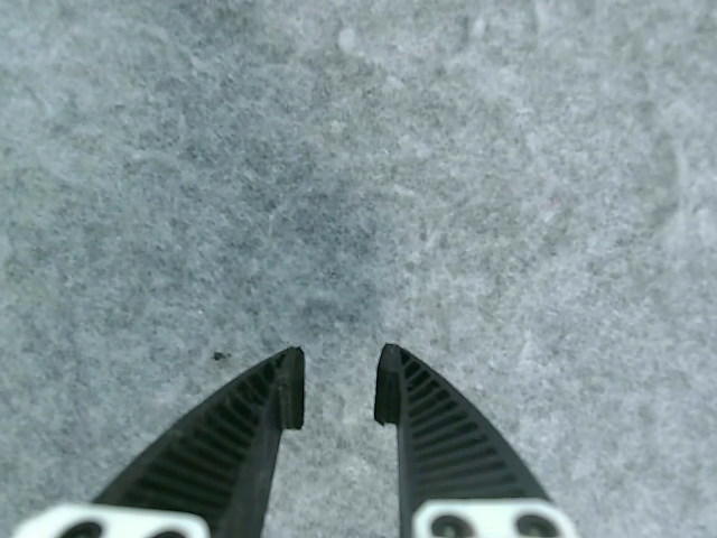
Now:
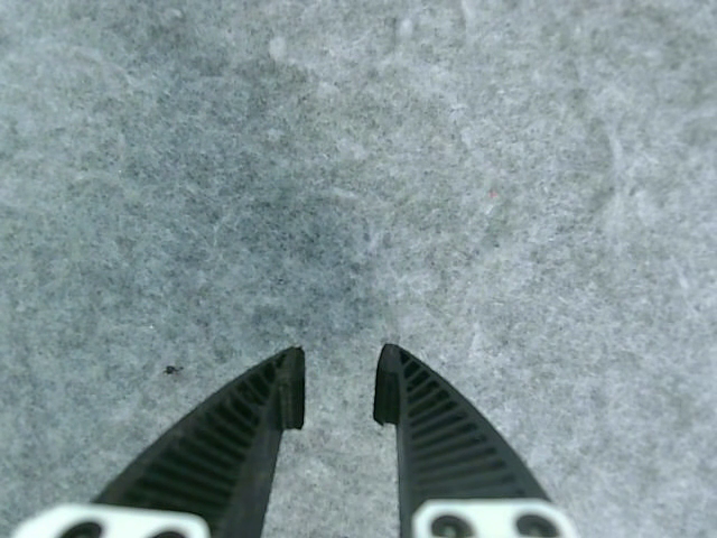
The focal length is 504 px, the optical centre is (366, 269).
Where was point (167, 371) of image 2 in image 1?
[214, 357]
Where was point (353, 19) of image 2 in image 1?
[424, 15]
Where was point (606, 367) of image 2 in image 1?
[656, 384]
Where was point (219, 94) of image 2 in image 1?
[283, 82]
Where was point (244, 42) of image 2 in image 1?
[312, 31]
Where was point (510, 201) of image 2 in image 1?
[571, 210]
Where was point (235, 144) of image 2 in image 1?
[296, 133]
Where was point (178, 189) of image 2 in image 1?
[236, 175]
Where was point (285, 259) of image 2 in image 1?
[339, 253]
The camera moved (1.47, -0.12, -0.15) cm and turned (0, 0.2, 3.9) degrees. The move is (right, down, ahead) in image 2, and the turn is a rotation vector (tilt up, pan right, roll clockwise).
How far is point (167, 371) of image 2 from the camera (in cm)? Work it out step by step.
In image 1: (214, 357)
Lens distortion: small
Corrected for the turn = (214, 357) rotated by (0, -0.2, -3.9) degrees = (218, 367)
Parallax in x = 218 - 167 = 51 px
Pixels from centre = 218 - 366 = -148 px
Depth = (focal length · move right - pixels from centre · move ahead) / parallax = (504 · 1.47 - (-148) · (-0.15)) / 51 = (740.88 - 22.2) / 51 = 718.68 / 51 = 14.1 cm
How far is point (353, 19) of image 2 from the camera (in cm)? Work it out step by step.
In image 1: (424, 15)
Lens distortion: small
Corrected for the turn = (424, 15) rotated by (0, -0.2, -3.9) degrees = (405, 12)
Parallax in x = 405 - 353 = 52 px
Pixels from centre = 405 - 366 = 39 px
Depth = (focal length · move right - pixels from centre · move ahead) / parallax = (504 · 1.47 - 39 · (-0.15)) / 52 = (740.88 - (-5.85)) / 52 = 746.73 / 52 = 14.4 cm
